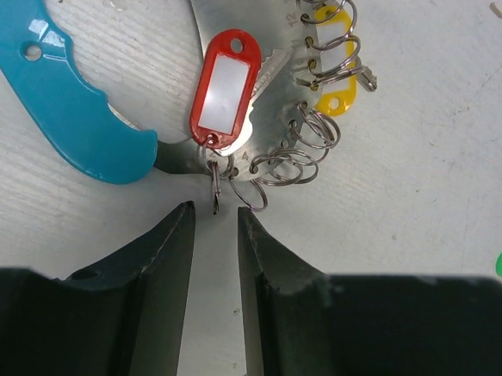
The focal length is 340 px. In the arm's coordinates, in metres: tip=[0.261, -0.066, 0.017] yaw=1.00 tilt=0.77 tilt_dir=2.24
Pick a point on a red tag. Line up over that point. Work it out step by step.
Red tag: pixel (226, 92)
Where the gripper would land: (210, 208)
Error right in the image ≈ 0.005 m
Error up in the image ≈ 0.052 m
Image right, in the arm's axes = (cos(yaw), sin(yaw)) = (cos(1.00), sin(1.00)) = (0.540, 0.841)
Image up, in the arm's axes = (-sin(yaw), cos(yaw)) = (-0.841, 0.540)
Move = error right × image right + error up × image up = 0.005 × (0.540, 0.841) + 0.052 × (-0.841, 0.540) = (-0.041, 0.032) m
Target = tip + move = (0.261, -0.066) + (-0.041, 0.032) = (0.220, -0.034) m
Distance to move = √((-0.041)² + 0.032²) = 0.052 m
Lined up already (within 0.02 m)? 0.052 ≥ 0.02, so no
